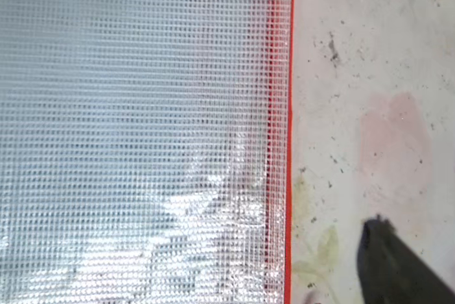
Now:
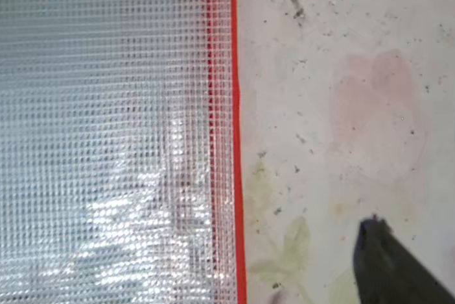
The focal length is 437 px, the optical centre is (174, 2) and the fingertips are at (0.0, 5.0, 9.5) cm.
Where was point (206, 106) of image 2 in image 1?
[265, 122]
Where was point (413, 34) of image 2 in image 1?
[421, 81]
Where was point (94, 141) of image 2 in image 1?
[174, 144]
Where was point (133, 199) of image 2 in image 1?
[203, 196]
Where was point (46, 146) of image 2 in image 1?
[136, 145]
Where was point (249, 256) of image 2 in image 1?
[293, 254]
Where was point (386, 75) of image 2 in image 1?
[400, 113]
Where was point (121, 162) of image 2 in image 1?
[195, 164]
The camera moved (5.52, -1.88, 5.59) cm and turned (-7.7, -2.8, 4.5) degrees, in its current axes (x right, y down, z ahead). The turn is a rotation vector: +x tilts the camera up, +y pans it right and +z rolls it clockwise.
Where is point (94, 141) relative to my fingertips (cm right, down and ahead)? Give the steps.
Match in image 1: (174, 144)
Lens distortion: small
Corrected for the turn = (174, 144) rotated by (7.7, 2.8, -4.5) degrees = (204, 80)
Shift in x = 204 - 94 = 110 px
Pixels from centre = 204 - 174 = 30 px
Depth = (focal length × move right - pixels from centre × move ahead) / shift = (437 × 5.52 - 30 × 5.59) / 110 = (2412.24 - 167.7) / 110 = 2244.54 / 110 = 20.4 cm
Right of the camera ≈ -3.8 cm
Down from the camera ≈ 6.1 cm
From the fingertips = (right, down, depth) - fingertips = (-3.8, 6.1, 20.4) - (0.0, 5.0, 9.5) = (-3.8, 1.1, 10.9) cm
Between the fingers? no
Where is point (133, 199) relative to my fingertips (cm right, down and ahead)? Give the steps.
Match in image 1: (203, 196)
Lens distortion: small
Corrected for the turn = (203, 196) rotated by (7.7, 2.8, -4.5) degrees = (235, 127)
Shift in x = 235 - 133 = 102 px
Pixels from centre = 235 - 174 = 61 px
Depth = (focal length × move right - pixels from centre × move ahead) / shift = (437 × 5.52 - 61 × 5.59) / 102 = (2412.24 - 340.99) / 102 = 2071.25 / 102 = 20.3 cm
Right of the camera ≈ -1.9 cm
Down from the camera ≈ 8.6 cm
From the fingertips = (right, down, depth) - fingertips = (-1.9, 8.6, 20.3) - (0.0, 5.0, 9.5) = (-1.9, 3.6, 10.8) cm
Between the fingers? no
